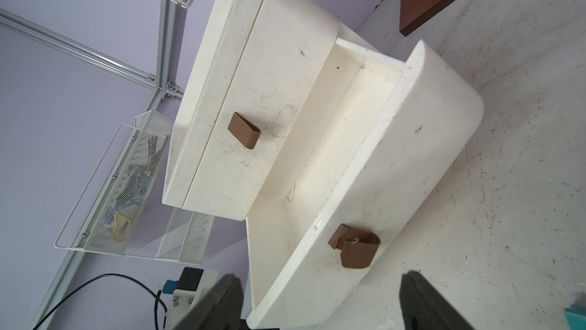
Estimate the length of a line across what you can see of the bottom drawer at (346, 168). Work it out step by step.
Actual size: about 25.2 cm
Endpoints: (252, 301), (431, 49)
Size in pixels = sqrt((431 - 252)^2 + (301 - 49)^2) = 309 px
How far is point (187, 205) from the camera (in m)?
0.279
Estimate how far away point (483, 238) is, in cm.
21.3
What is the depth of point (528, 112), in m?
0.215
